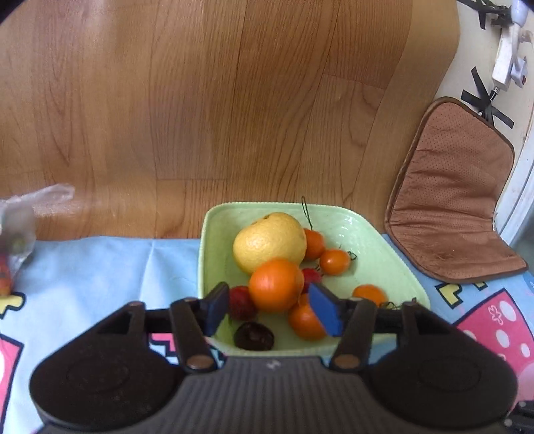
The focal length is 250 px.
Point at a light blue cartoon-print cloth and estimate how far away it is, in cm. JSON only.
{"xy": [99, 267], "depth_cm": 21.0}
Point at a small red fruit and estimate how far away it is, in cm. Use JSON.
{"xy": [240, 302], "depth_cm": 17.1}
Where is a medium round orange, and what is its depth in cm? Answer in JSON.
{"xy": [275, 284], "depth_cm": 15.8}
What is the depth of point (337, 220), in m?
0.28
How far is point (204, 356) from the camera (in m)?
0.06
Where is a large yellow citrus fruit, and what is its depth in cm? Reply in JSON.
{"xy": [268, 241], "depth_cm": 20.2}
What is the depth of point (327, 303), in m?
0.11
